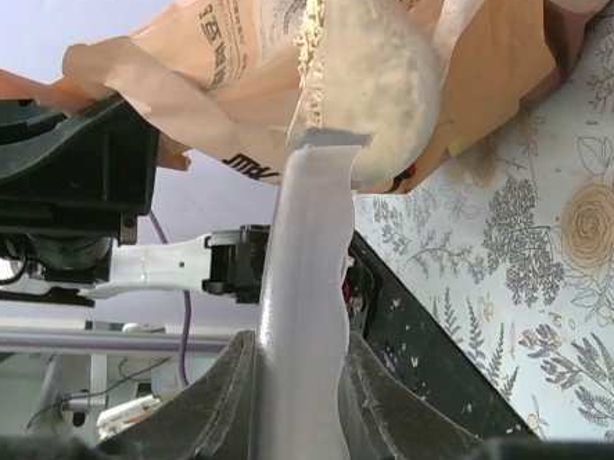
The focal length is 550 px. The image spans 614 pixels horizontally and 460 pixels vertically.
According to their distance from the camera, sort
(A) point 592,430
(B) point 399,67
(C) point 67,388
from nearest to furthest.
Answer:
(B) point 399,67 → (A) point 592,430 → (C) point 67,388

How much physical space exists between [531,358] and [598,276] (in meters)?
0.062

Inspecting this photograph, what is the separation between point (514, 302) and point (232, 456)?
0.251m

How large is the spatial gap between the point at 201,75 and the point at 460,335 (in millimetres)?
234

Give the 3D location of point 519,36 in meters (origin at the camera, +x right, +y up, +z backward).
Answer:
(0.094, 0.085, -0.246)

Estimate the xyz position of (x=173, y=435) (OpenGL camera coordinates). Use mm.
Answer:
(-19, -29, -75)

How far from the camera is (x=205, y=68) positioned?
8.58 inches

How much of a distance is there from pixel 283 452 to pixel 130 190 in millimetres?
203

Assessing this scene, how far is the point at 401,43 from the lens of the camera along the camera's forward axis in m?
0.169

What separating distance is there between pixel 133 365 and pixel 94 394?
9.5 cm

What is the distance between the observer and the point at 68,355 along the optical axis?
98.7cm

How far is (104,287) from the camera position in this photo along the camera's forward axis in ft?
2.042

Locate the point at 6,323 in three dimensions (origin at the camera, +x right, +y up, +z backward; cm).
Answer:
(-48.3, -15.0, -85.9)

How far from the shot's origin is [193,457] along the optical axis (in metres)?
0.062

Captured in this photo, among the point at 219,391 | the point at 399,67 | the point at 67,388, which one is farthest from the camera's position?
the point at 67,388

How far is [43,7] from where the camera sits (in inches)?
30.18

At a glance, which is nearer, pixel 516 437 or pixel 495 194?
pixel 516 437

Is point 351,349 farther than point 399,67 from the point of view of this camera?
No

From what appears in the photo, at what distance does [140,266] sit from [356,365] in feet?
1.725

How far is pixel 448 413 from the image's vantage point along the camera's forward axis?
1.199 feet

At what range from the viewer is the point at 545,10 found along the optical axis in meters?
0.248

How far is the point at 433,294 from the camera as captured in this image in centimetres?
40.0
